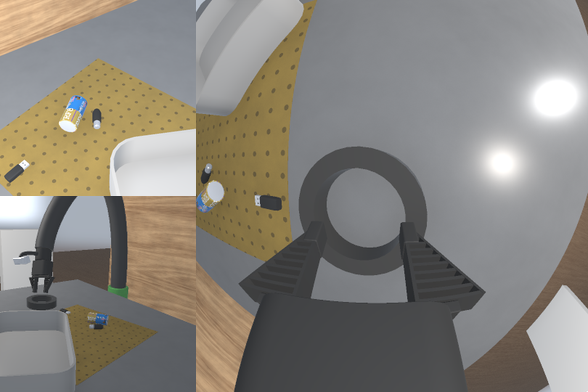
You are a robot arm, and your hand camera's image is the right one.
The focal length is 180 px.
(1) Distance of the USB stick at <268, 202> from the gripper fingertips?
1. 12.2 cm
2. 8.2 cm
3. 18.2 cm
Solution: 1. 12.2 cm
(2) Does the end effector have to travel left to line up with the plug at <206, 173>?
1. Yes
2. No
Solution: 1. Yes
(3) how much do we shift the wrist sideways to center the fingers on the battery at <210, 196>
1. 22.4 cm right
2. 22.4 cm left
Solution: 2. 22.4 cm left
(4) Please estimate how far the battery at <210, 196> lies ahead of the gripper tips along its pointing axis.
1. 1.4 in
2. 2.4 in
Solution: 2. 2.4 in
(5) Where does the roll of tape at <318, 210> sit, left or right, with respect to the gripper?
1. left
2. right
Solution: 1. left
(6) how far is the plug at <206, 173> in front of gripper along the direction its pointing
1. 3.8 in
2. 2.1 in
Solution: 1. 3.8 in
